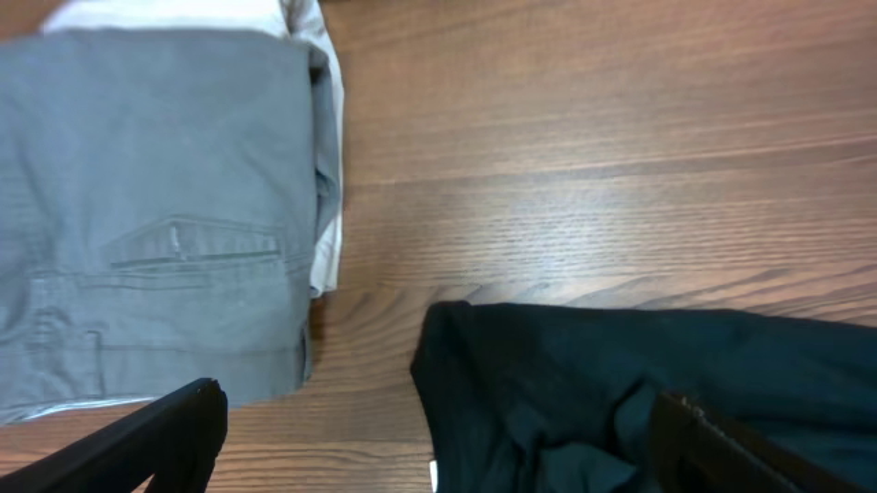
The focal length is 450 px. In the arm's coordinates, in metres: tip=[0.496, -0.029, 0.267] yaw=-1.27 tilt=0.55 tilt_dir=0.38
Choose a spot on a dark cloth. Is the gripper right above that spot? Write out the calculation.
Dark cloth: pixel (543, 377)
Where the gripper would land: (455, 317)
Gap right in the picture ≈ 0.070 m
Gap up in the picture ≈ -0.046 m
Picture right, in the arm's axes = (cos(yaw), sin(yaw)) = (cos(-1.27), sin(-1.27)) = (0.296, -0.955)
Picture up, in the arm's axes = (-sin(yaw), cos(yaw)) = (0.955, 0.296)
Move = gap right · picture right + gap up · picture up = 0.070 · (0.296, -0.955) + (-0.046) · (0.955, 0.296) = (-0.023, -0.080) m
Goal = tip + move = (0.496, -0.029) + (-0.023, -0.080) = (0.473, -0.109) m
Length of the move = √((-0.023)² + (-0.080)²) = 0.083 m
Lined up (within 0.02 m)? 0.083 ≥ 0.02, so no
